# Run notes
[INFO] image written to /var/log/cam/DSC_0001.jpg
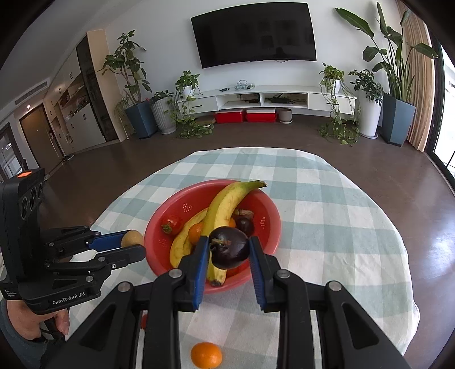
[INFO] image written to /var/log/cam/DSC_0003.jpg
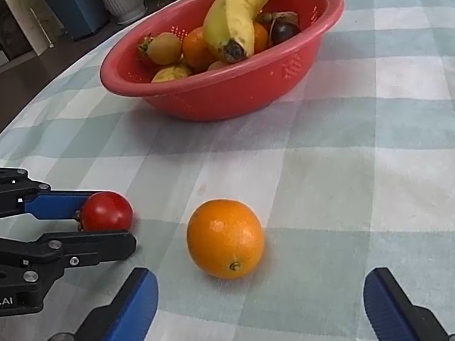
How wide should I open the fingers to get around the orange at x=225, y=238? 3.6 cm
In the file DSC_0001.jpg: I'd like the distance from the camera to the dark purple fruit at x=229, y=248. 10.8 cm
